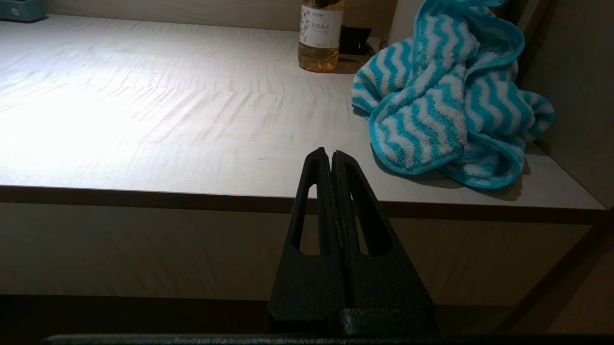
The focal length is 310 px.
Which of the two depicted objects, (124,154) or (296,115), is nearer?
(124,154)

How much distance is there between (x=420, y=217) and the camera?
286 millimetres

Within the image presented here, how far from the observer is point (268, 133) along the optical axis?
0.346 metres

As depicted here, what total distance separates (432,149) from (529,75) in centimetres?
21.0

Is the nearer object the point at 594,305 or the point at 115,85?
the point at 594,305

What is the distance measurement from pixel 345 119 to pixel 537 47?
244 mm

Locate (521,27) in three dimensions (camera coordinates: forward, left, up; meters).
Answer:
(0.361, -0.248, 0.171)

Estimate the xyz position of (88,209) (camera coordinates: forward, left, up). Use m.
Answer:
(0.268, 0.192, -0.032)

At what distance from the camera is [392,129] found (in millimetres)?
312

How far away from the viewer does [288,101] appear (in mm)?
413

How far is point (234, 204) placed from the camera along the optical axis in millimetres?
270

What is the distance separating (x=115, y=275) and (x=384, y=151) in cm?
30.3

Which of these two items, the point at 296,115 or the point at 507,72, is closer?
the point at 507,72

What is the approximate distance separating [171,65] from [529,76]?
1.643ft

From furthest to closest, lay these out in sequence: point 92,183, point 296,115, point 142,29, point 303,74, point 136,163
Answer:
point 142,29 → point 303,74 → point 296,115 → point 136,163 → point 92,183

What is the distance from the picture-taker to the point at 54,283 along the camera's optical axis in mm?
324

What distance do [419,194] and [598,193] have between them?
0.175 m

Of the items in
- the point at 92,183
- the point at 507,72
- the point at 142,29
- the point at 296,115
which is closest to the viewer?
the point at 92,183

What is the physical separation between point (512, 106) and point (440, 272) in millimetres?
182

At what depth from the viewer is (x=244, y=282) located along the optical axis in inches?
13.13

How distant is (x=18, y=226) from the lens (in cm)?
27.7

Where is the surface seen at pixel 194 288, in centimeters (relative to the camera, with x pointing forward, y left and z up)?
(33.7, 12.5, -12.6)

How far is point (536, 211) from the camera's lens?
11.24 inches
